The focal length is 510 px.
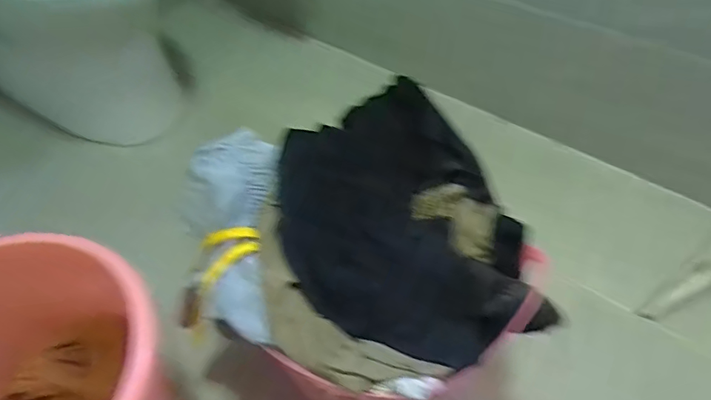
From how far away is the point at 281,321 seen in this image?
1.836 ft

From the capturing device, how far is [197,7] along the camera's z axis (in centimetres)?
149.2

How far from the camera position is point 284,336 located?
21.79 inches

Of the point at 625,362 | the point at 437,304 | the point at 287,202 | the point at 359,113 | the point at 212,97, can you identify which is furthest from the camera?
the point at 212,97

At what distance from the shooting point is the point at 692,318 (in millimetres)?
829

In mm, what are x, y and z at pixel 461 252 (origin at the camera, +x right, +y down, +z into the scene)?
(122, 60, 588)

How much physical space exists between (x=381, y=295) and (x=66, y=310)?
0.45 metres

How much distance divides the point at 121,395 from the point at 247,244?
0.20m

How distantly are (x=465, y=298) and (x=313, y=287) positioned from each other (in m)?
0.17

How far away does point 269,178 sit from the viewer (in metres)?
0.64

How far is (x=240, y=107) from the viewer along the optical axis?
1292 mm

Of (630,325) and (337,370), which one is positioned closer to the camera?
(337,370)

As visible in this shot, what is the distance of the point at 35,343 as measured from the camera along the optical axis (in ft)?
2.31

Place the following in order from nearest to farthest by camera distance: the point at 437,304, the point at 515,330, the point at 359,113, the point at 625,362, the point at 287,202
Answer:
the point at 515,330, the point at 437,304, the point at 287,202, the point at 359,113, the point at 625,362

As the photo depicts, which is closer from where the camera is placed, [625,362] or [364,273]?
[364,273]

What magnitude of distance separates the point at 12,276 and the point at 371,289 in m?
0.43

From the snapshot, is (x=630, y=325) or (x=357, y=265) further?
(x=630, y=325)

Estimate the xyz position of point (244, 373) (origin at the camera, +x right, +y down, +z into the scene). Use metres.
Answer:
(-0.187, 0.293, 0.864)

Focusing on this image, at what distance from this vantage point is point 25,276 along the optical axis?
2.067ft

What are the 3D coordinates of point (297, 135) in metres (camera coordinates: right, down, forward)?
(-0.077, -0.084, 0.674)

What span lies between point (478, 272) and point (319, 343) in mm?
191

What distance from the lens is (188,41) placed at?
4.973 feet

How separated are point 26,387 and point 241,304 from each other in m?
0.31
